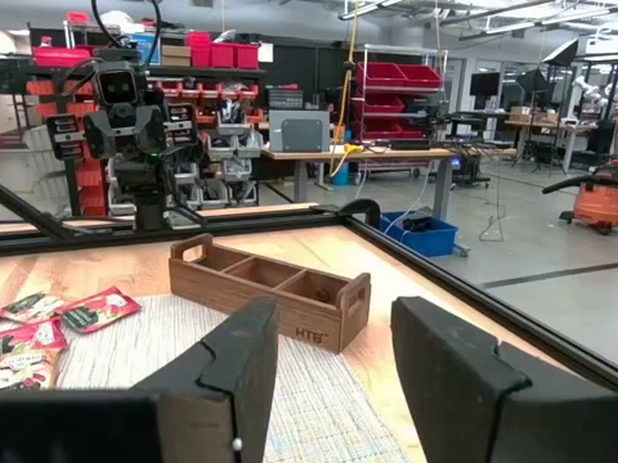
(1) Does the surface at (495,362) lie beyond 5cm of the camera?
Solution: yes
(2) Which sits further from the lens, the surface at (492,98) or the surface at (1,364)?
Solution: the surface at (492,98)
(3) How far does the surface at (576,90) lie from the point of view of this shot?
Solution: around 491.3cm
(4) what's the real distance the surface at (492,98) to the surface at (1,364)
Solution: around 544.6cm
(5) Camera-wise, the surface at (457,286) or the surface at (379,102), which is closer?
Solution: the surface at (457,286)
(6) How far is the surface at (156,290) from me, looking through this camera?
Solution: around 54.3cm
(7) So how far is the surface at (457,286) from the surface at (379,102)?
Solution: around 458.1cm
